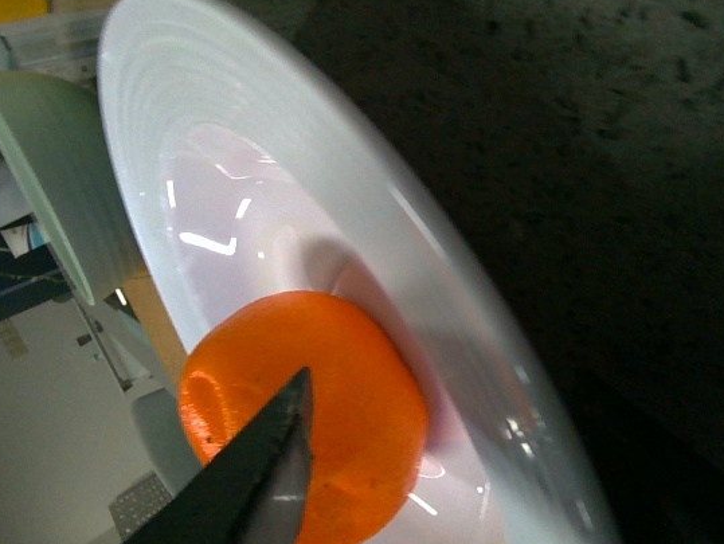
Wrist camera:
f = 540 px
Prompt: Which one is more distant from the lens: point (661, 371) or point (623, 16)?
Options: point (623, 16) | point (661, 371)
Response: point (661, 371)

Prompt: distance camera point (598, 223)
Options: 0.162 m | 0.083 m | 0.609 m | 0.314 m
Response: 0.083 m

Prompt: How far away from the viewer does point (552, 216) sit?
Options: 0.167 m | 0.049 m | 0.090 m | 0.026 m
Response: 0.090 m

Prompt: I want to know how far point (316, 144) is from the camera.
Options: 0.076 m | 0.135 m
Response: 0.076 m

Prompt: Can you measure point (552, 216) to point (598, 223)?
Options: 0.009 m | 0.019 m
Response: 0.009 m

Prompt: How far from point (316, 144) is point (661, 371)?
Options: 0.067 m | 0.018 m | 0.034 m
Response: 0.067 m

